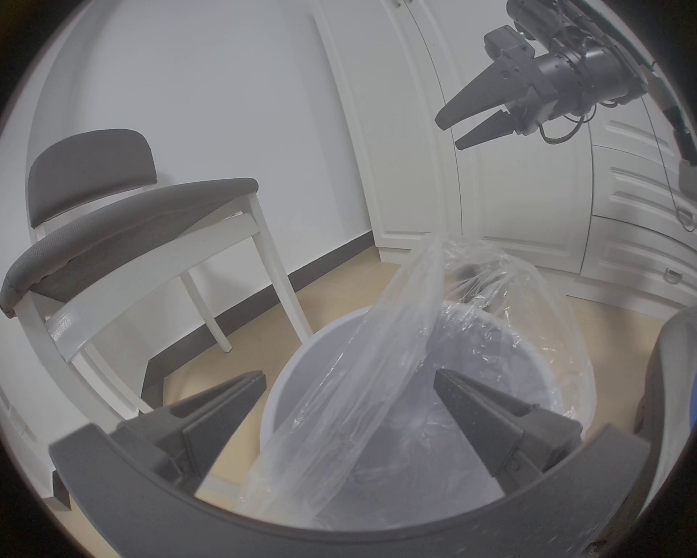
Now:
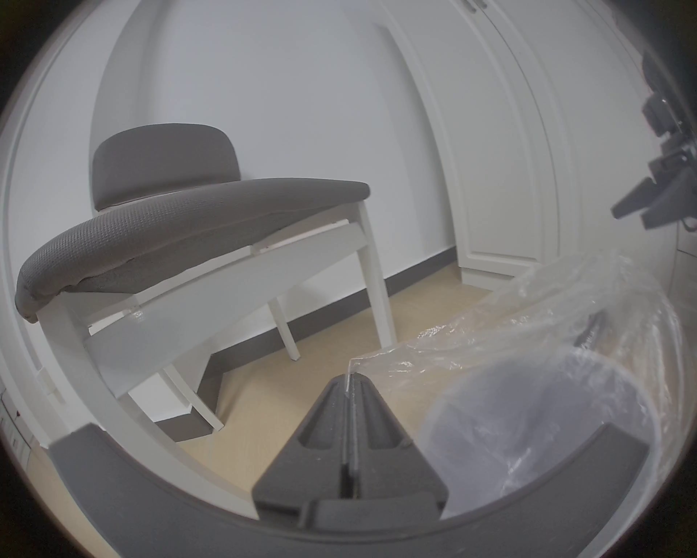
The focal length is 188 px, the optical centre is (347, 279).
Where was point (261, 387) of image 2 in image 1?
[200, 383]
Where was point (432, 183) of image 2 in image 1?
[350, 171]
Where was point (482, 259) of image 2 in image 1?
[395, 238]
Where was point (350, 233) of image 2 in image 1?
[241, 222]
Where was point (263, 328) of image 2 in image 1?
[193, 326]
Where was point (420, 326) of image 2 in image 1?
[340, 304]
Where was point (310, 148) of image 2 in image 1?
[226, 142]
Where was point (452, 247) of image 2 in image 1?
[371, 229]
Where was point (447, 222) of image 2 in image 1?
[366, 207]
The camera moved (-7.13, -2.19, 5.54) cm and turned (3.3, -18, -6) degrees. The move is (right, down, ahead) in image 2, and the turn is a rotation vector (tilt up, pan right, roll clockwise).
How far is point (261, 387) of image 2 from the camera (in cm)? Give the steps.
Match in image 1: (200, 383)
Lens distortion: too large to triangulate
Depth ≈ 50.3 cm
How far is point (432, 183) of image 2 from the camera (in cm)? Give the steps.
Match in image 1: (350, 171)
Lens distortion: too large to triangulate
Depth ≈ 88.5 cm
